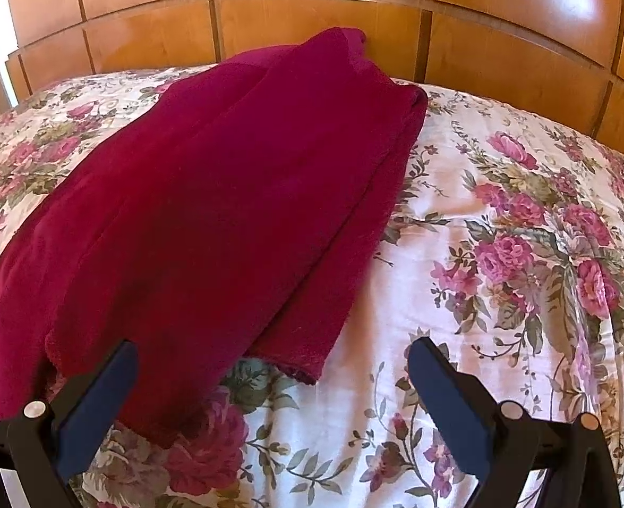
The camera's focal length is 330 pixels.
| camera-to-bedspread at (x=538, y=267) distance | 0.203 m. |
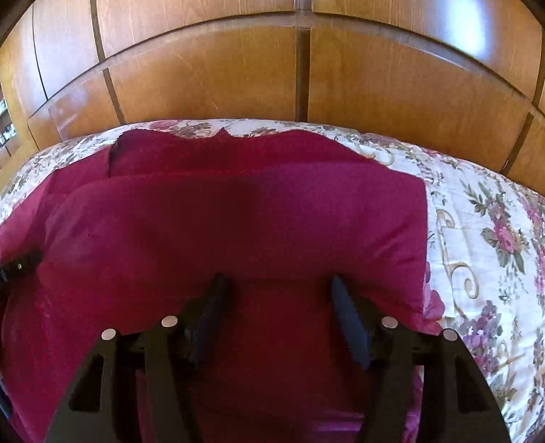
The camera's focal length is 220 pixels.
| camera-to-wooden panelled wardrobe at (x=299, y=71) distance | 0.241 m. |
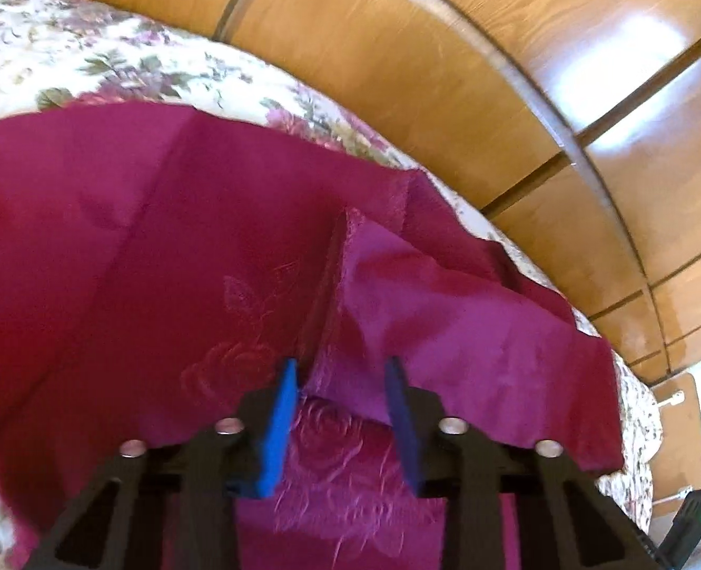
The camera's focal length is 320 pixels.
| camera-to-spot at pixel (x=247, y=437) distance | 0.072 m. |
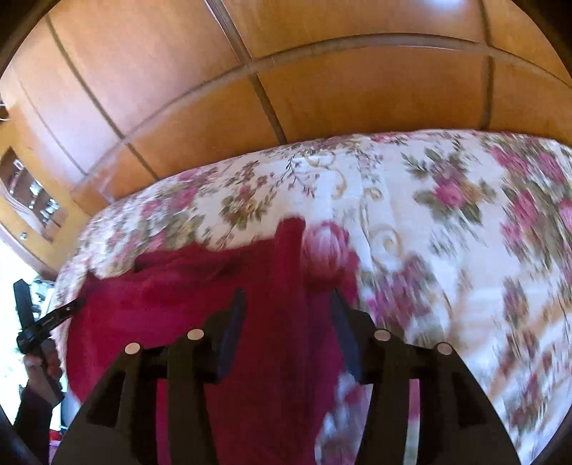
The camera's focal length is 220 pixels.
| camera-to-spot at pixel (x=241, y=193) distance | 0.273 m. |
